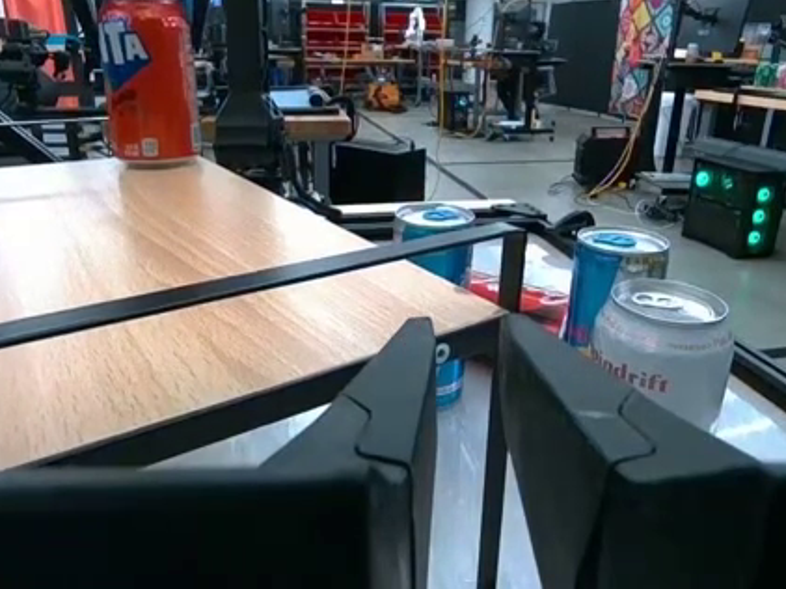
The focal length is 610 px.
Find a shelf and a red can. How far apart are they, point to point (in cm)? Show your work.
Shelf: pixel (90, 291), depth ~ 22.0 cm
Red can: pixel (146, 77), depth ~ 45.0 cm
Offset in the image plane ~ 16.5 cm
Depth offset = 45.0 - 22.0 = 23.0 cm
Straight-line distance = sqrt(offset in the image plane**2 + depth offset**2) = sqrt(16.5**2 + 23.0**2) = 28.3 cm
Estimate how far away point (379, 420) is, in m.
0.07
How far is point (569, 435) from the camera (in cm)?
7.5
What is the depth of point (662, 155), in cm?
440.1
